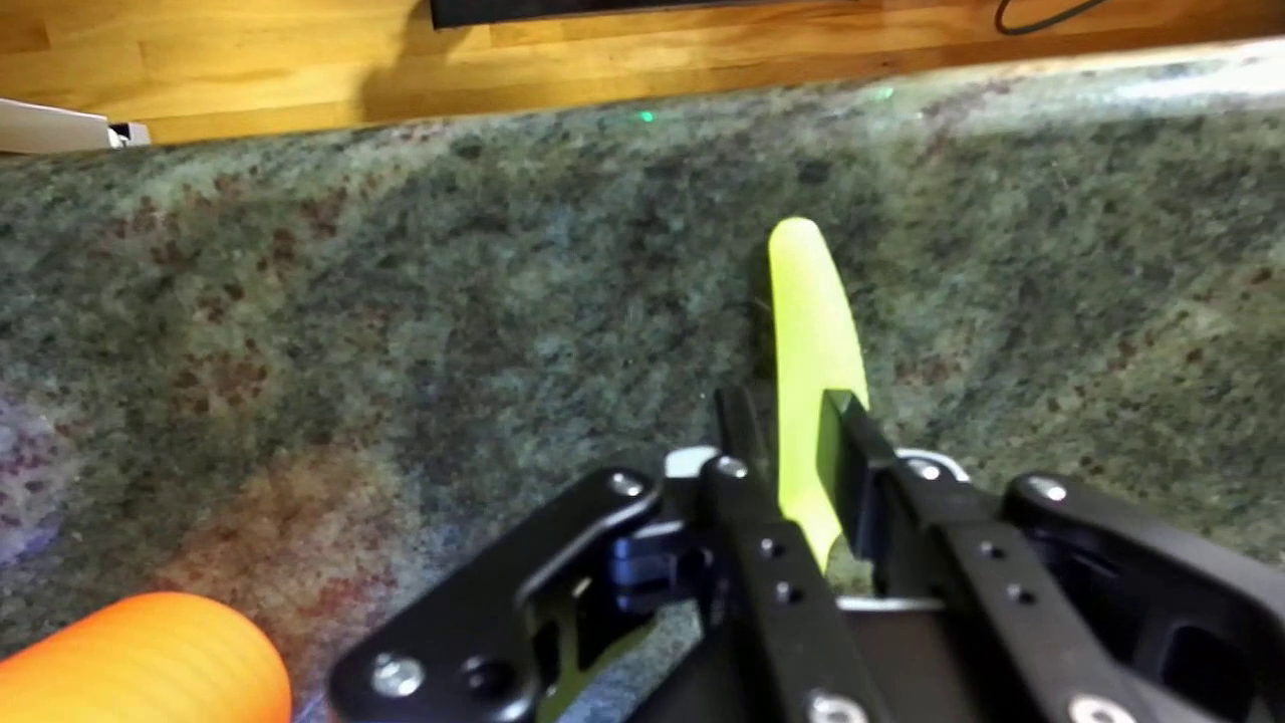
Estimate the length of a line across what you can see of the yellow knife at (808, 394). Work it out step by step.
True span ≈ 2.1 cm
Edges: (776, 396), (867, 392)
Span in pixels = sqrt((867 - 776)^2 + (396 - 392)^2) = 91 px
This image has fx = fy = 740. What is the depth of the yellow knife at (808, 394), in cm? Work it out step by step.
Distance from the camera = focal length * true span / span in pixels = 740 * 2.1 / 91 = 17.1 cm
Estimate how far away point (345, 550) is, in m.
0.187
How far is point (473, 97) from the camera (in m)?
1.024
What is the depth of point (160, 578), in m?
0.188
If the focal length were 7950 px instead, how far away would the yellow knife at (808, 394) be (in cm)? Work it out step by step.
Distance from the camera = focal length * true span / span in pixels = 7950 * 2.1 / 91 = 183.5 cm
